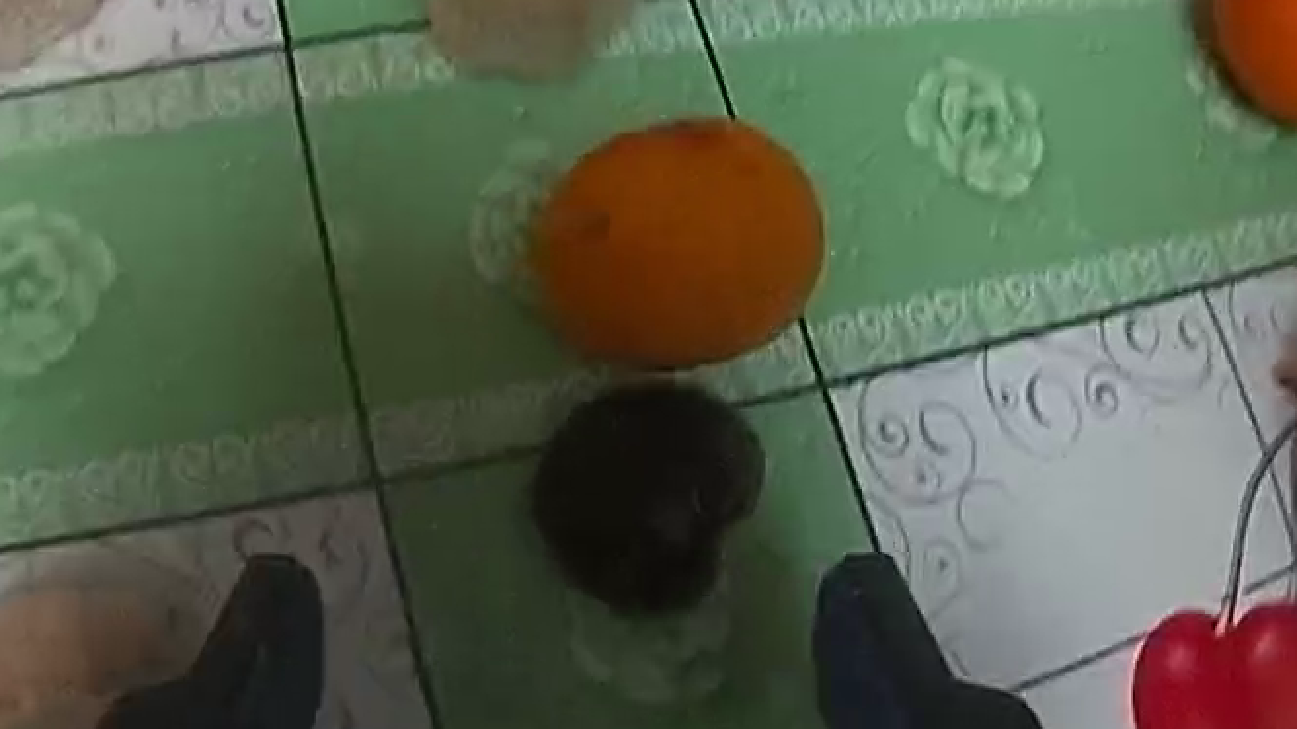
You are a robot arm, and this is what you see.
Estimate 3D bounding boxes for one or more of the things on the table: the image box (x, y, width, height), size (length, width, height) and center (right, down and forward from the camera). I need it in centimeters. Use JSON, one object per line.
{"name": "small orange fruit", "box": [527, 119, 298, 251], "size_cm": [3.2, 2.4, 2.5], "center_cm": [0.2, -1.1, 14.0]}

